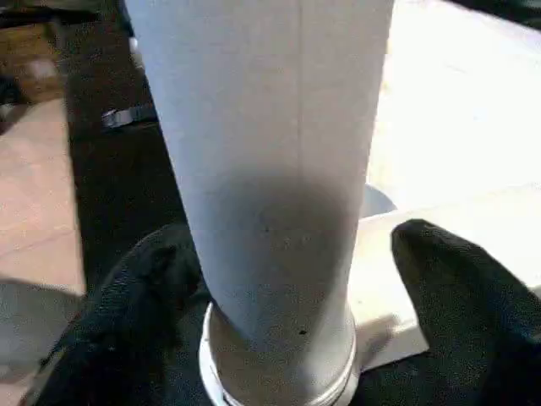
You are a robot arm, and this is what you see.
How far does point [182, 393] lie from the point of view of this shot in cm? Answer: 14.5
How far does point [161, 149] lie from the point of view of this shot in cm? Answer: 28.5
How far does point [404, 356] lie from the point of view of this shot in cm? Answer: 15.7
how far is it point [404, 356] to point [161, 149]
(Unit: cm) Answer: 23.5
